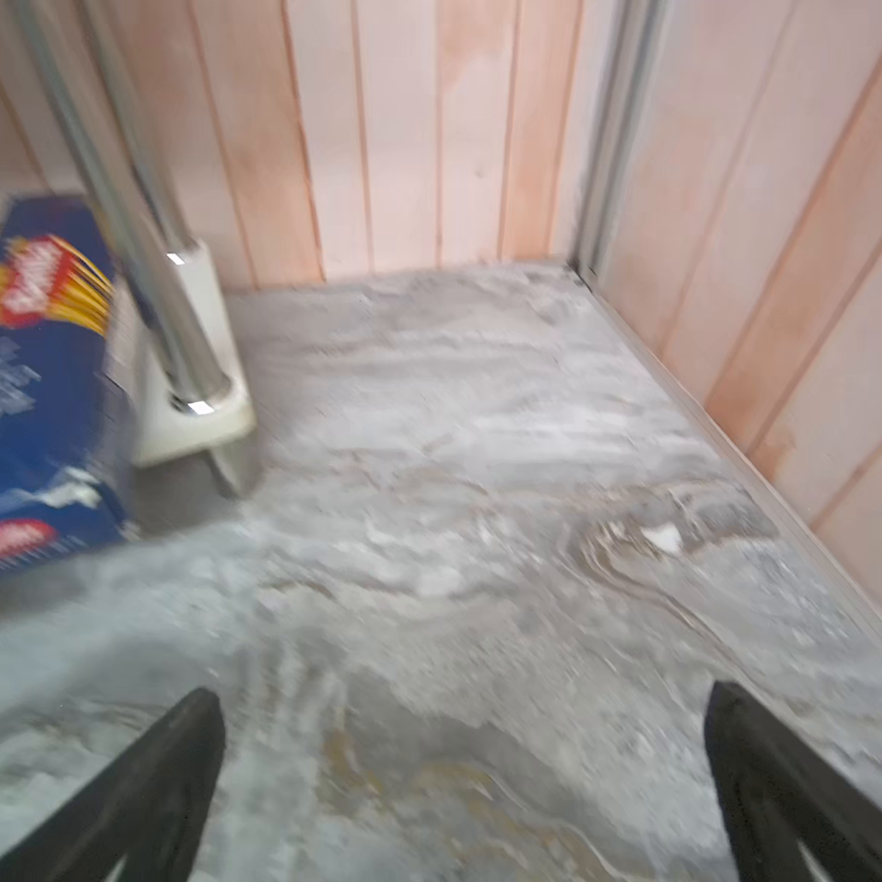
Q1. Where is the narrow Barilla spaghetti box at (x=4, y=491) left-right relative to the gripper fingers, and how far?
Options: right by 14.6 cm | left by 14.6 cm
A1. left by 14.6 cm

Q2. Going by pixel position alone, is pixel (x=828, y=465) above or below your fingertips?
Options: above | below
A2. above

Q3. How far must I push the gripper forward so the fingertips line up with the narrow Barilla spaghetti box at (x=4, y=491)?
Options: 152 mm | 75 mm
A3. 75 mm

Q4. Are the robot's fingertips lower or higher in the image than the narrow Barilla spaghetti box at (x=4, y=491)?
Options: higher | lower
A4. lower

